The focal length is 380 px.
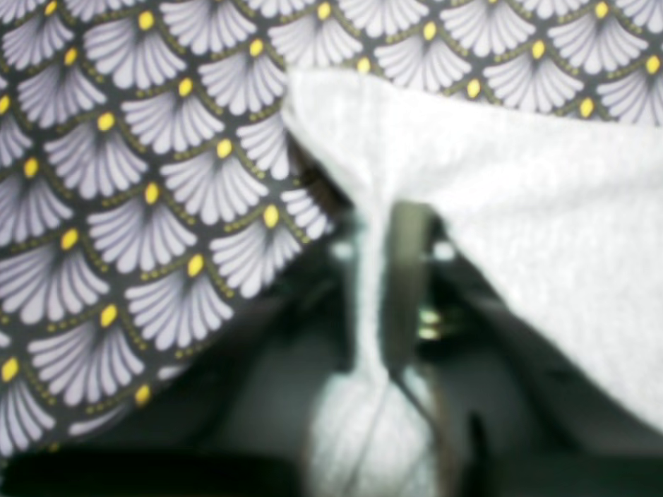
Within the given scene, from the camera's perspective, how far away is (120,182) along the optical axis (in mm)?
129

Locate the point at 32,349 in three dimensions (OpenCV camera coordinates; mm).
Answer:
(-86, 29, 121)

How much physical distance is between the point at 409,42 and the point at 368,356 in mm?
101

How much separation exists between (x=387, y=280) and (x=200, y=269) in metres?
0.056

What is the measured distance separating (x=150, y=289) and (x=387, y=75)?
0.098 m

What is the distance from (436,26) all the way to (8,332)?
0.531 ft

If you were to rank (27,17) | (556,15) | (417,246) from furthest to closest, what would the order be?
(27,17) > (556,15) > (417,246)

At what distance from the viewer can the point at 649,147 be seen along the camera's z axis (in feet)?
0.335

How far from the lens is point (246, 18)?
0.135 metres

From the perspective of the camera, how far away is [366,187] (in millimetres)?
108

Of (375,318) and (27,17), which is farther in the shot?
(27,17)

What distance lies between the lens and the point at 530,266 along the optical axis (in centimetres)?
10.6

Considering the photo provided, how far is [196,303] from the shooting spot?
0.116 meters

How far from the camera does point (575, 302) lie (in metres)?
0.104

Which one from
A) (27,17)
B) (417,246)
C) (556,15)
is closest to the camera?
(417,246)

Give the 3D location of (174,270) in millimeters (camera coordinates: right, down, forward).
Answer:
(-46, 6, 120)

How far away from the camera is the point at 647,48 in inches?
4.43

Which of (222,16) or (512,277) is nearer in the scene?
(512,277)

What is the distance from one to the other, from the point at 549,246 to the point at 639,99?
0.187ft

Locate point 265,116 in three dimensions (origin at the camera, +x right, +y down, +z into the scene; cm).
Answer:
(-2.0, -4.2, 12.6)

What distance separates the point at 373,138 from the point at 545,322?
2.89 inches

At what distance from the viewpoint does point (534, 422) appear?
2.08 inches

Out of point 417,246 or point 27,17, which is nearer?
point 417,246
